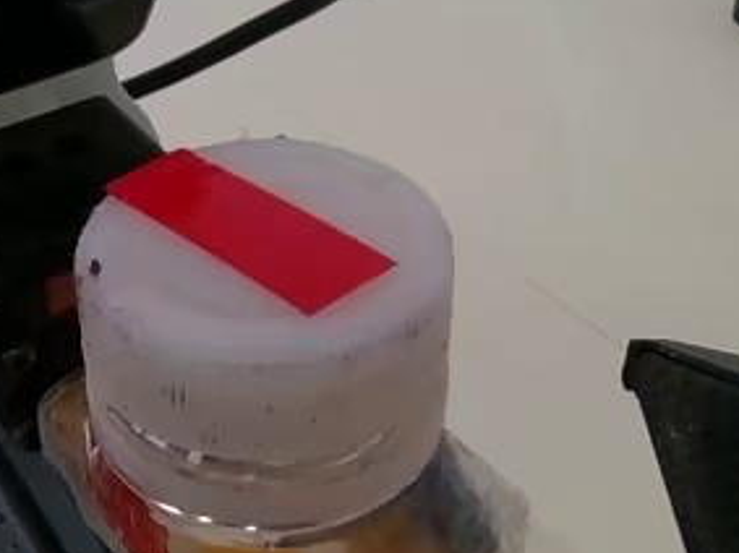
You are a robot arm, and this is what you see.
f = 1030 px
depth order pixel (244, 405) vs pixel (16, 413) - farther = pixel (16, 413)
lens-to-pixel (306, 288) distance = 10.7 centimeters
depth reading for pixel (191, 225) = 11.5 centimeters
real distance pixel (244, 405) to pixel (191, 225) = 2.3 centimeters
